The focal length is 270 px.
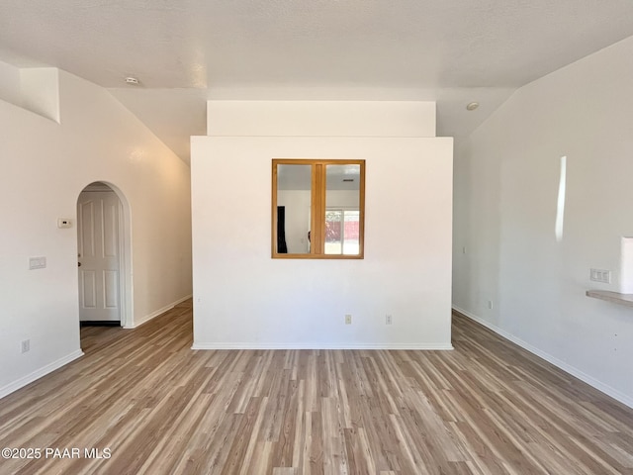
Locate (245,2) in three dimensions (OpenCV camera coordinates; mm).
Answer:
(-492, -1633, 1911)

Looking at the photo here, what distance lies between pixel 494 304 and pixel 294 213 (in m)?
3.03

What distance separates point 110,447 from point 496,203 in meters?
4.63

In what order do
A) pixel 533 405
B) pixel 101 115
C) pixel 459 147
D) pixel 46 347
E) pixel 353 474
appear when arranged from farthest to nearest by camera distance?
pixel 459 147, pixel 101 115, pixel 46 347, pixel 533 405, pixel 353 474

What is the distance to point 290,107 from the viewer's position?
3.33 metres

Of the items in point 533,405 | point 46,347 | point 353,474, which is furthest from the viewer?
point 46,347

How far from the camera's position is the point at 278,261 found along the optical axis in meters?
3.30

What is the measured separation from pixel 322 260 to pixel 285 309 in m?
0.74

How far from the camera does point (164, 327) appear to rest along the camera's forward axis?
3.97 m

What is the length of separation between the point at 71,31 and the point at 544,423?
4.74 m

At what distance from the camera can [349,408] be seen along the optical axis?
2174mm

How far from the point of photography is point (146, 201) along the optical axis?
167 inches

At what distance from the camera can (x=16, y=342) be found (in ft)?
8.01

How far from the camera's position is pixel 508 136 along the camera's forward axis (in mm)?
3510

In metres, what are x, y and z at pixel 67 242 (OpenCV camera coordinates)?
(-2.64, 0.06, 2.92)

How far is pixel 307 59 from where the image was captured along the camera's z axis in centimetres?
256

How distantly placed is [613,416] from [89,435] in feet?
12.5

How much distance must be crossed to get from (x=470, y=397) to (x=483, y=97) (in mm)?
3352

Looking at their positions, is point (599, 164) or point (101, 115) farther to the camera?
point (101, 115)

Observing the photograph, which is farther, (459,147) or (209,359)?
(459,147)

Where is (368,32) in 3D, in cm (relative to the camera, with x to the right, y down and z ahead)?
(41, -163, 218)

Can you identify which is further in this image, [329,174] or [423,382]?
[329,174]

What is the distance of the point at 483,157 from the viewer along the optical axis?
3998 mm
